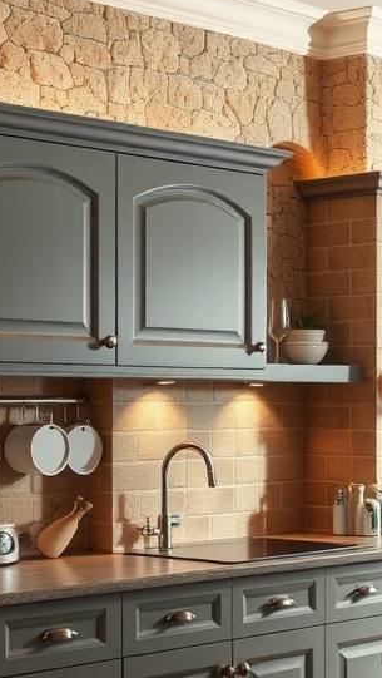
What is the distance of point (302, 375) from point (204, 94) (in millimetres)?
1147

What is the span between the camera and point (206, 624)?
448 centimetres

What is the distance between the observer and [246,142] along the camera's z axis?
575 centimetres

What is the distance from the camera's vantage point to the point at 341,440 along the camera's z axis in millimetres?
5958

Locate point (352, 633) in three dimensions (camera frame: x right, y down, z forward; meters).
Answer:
(0.57, 1.04, 5.00)

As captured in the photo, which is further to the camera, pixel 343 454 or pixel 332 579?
pixel 343 454

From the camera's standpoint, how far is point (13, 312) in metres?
4.40

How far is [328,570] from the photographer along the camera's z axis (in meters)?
4.92

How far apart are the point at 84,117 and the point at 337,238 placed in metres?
1.72

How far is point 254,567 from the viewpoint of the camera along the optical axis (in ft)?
15.1

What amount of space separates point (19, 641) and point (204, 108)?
7.95ft

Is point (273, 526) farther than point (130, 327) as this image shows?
Yes

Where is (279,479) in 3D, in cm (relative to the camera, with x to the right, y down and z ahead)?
(37, 58, 589)

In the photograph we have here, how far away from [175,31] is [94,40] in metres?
0.44

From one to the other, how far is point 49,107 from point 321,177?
1.59 metres

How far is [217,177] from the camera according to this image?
16.9ft

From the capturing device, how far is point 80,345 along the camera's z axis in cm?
460

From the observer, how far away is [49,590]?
3.98m

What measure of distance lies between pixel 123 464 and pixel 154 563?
0.53 metres

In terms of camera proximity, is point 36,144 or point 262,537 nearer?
point 36,144

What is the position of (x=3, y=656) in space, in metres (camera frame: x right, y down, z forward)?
(-0.52, 0.87, 3.90)
